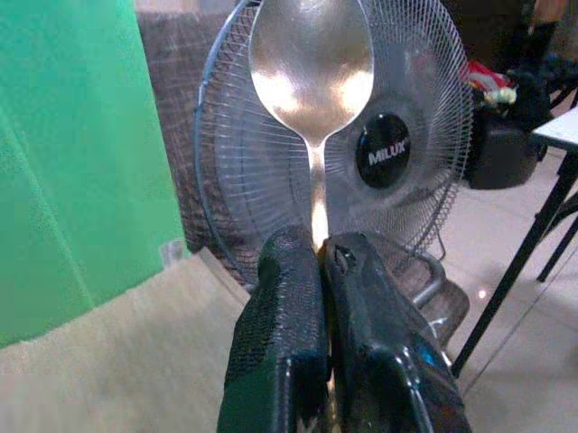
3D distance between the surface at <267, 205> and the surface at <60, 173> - 217 mm
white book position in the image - no white book in this image
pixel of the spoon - <311, 63>
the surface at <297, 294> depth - 67 mm
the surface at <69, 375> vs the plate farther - plate not found
